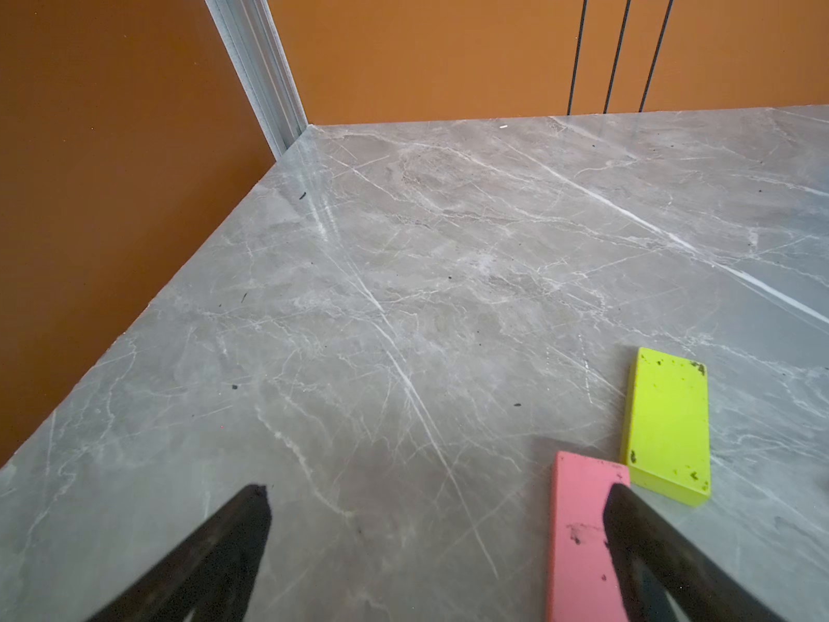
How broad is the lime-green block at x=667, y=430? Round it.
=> 4 cm
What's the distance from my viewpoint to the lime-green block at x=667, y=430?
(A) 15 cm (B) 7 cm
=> A
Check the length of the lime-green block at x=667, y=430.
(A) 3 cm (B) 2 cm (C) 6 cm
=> C
